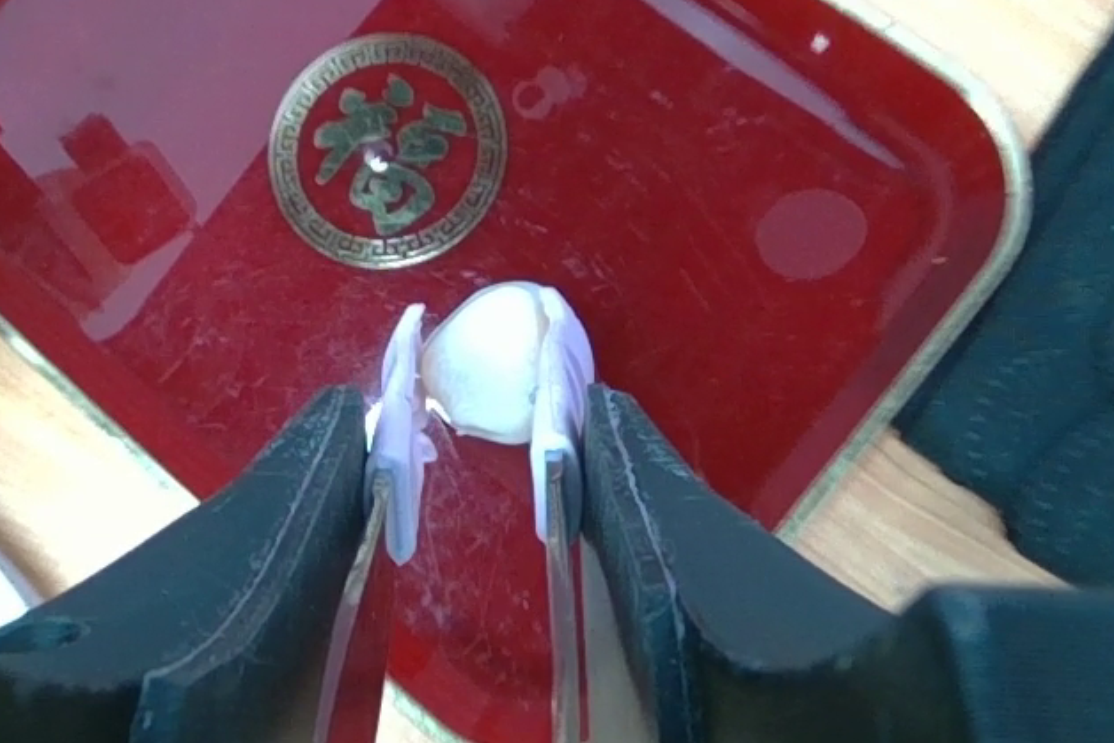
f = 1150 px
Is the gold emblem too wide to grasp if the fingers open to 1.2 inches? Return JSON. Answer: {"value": true}
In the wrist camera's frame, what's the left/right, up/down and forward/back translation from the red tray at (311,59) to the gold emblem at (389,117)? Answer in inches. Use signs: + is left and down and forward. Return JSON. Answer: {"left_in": -0.7, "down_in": 0.6, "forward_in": -0.2}
